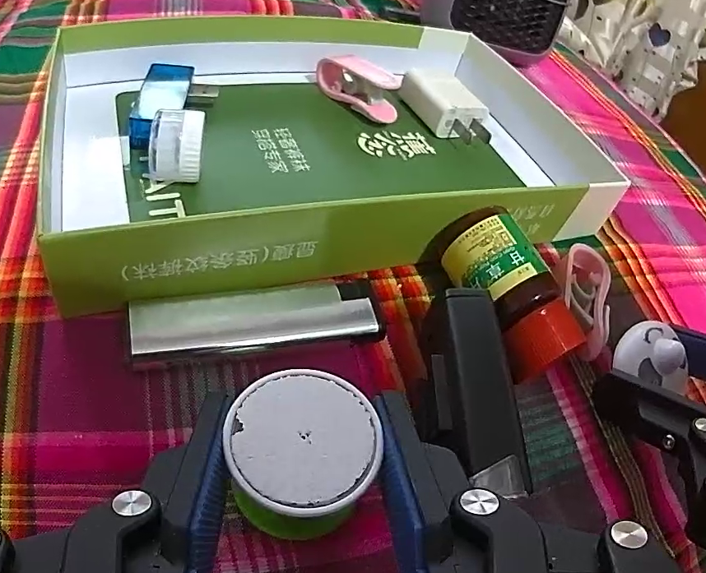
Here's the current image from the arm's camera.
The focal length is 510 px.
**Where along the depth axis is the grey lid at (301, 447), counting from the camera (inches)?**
about 4 inches

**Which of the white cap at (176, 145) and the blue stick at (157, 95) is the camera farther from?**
the blue stick

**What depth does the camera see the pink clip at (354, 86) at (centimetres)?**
about 24 centimetres

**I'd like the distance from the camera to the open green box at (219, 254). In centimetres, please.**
about 14 centimetres

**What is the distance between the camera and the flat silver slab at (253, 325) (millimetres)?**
about 145 millimetres

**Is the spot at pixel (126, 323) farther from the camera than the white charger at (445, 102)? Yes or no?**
no

